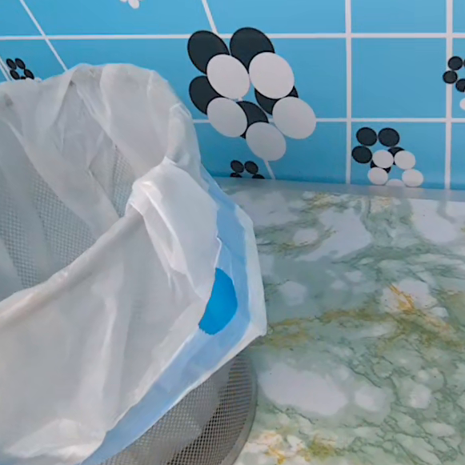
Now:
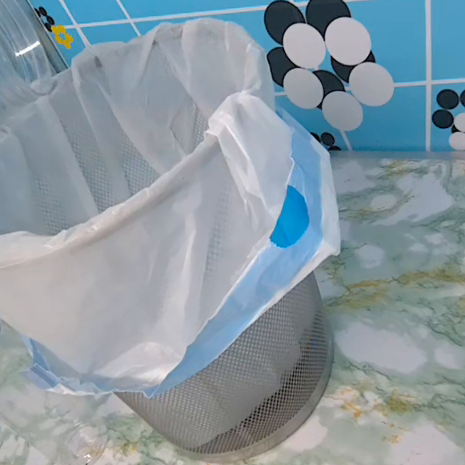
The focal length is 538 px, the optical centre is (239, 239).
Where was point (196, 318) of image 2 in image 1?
[116, 398]
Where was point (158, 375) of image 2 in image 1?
[75, 453]
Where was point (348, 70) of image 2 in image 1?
[271, 103]
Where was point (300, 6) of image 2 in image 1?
[224, 37]
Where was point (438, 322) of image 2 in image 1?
[358, 363]
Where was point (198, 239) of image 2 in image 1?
[120, 316]
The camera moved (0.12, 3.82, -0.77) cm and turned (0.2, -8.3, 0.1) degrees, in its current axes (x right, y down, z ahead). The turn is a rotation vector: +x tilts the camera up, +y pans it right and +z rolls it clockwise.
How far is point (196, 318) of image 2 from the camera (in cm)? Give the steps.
In image 1: (116, 398)
Lens distortion: small, but non-square pixels can throw off triangulation
Estimated depth ≈ 29.9 cm
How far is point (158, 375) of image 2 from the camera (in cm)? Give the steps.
In image 1: (75, 453)
Lens distortion: small, but non-square pixels can throw off triangulation
Estimated depth ≈ 30.5 cm
